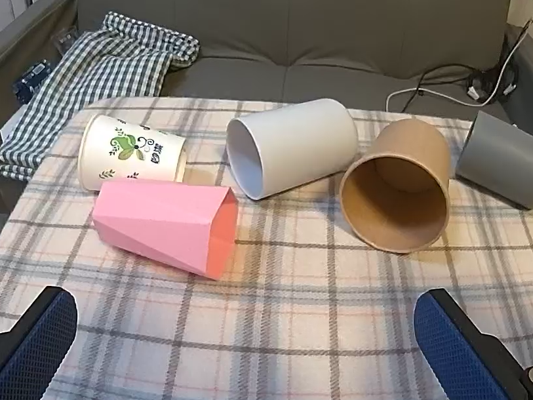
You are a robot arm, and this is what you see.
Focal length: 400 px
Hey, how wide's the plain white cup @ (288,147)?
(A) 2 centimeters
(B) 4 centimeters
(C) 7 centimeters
(C)
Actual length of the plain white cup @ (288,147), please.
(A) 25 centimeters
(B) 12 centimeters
(B)
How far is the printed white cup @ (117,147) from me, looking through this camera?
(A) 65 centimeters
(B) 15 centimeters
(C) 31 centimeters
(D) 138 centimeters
(C)
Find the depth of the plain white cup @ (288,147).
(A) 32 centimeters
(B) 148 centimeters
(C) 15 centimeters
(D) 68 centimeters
(A)
